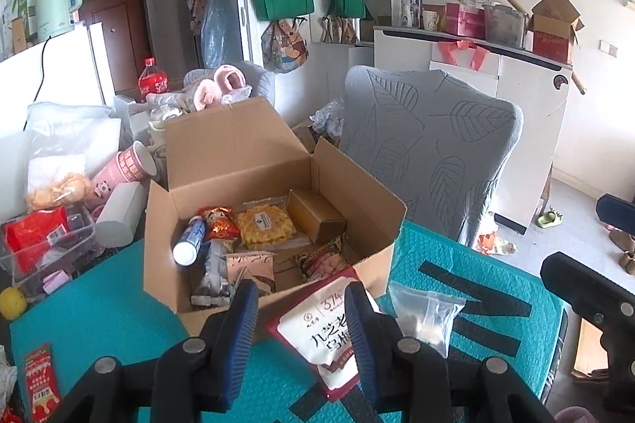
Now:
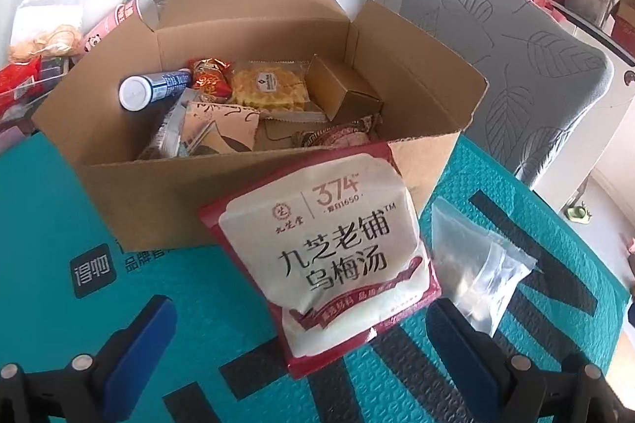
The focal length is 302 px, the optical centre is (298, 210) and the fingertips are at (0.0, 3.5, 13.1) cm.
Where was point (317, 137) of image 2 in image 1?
[309, 261]
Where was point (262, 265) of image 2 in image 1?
[303, 345]
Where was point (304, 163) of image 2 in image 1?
[312, 290]
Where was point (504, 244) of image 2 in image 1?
[439, 296]
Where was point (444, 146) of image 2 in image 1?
[388, 253]
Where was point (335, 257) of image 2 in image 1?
[338, 332]
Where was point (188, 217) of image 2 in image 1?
[258, 329]
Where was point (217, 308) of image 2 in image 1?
[277, 376]
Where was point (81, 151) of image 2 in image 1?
[175, 304]
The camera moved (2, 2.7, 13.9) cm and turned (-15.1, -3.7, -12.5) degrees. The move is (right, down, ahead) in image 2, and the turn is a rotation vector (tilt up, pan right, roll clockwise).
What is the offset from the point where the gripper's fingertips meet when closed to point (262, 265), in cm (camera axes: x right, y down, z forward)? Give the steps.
Match in image 1: (303, 345)
Lens distortion: small
Corrected for the turn = (303, 345) rotated by (15.1, 3.7, 12.5) degrees = (302, 258)
Shift in x = 302 - 262 = 40 px
Pixels from centre = 302 - 298 = 4 px
Depth = (focal length · move right - pixels from centre · move ahead) / shift = (302 · 2 - 4 · 13.9) / 40 = (604 - 55.6) / 40 = 548.4 / 40 = 13.7 cm
Right of the camera = (x - centre x) · depth / focal length = (262 - 298) · 13.7 / 302 = -1.6 cm
Down from the camera = (y - centre y) · depth / focal length = (265 - 210) · 13.7 / 302 = 2.5 cm
From the fingertips = (right, down, depth) - fingertips = (-1.6, 2.5, 13.7) - (0.0, 3.5, 13.1) = (-1.6, -1.0, 0.6) cm
Between the fingers? maybe
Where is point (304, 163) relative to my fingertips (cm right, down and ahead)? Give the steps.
Match in image 1: (312, 290)
Lens distortion: too large to triangulate
Depth by eye ≈ 13.9 cm
Right of the camera = (x - centre x) · depth / focal length = (304 - 298) · 13.9 / 302 = 0.3 cm
Down from the camera = (y - centre y) · depth / focal length = (163 - 210) · 13.9 / 302 = -2.2 cm
From the fingertips = (right, down, depth) - fingertips = (0.3, -2.2, 13.9) - (0.0, 3.5, 13.1) = (0.3, -5.7, 0.8) cm
Between the fingers? no
